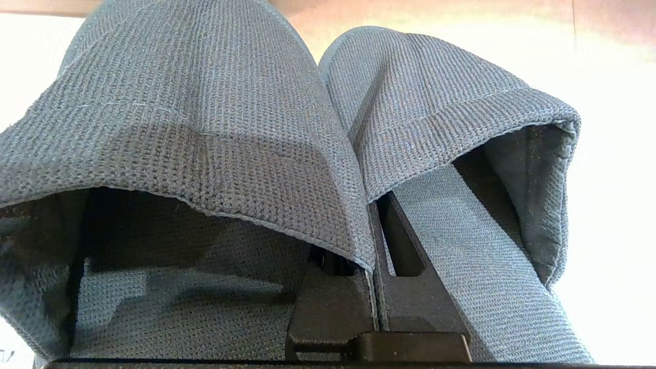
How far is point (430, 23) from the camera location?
0.613 metres

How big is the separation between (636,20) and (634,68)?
0.094 m

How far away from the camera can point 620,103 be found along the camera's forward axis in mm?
620

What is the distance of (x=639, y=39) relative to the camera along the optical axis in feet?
2.062

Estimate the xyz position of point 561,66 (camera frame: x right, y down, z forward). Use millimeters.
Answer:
(447, -223, 622)

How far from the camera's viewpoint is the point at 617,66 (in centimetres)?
62.4

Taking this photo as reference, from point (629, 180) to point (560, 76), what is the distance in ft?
0.763

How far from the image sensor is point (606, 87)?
622 millimetres

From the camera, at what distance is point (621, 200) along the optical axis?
0.604 meters

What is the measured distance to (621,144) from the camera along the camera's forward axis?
615 millimetres

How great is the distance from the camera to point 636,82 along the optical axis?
0.624 meters

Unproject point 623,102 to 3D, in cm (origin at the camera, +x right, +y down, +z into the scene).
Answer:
(56.4, -15.4, 62.1)

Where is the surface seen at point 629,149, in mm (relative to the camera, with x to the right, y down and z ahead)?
(570, -65, 615)

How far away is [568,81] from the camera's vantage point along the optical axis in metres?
0.620
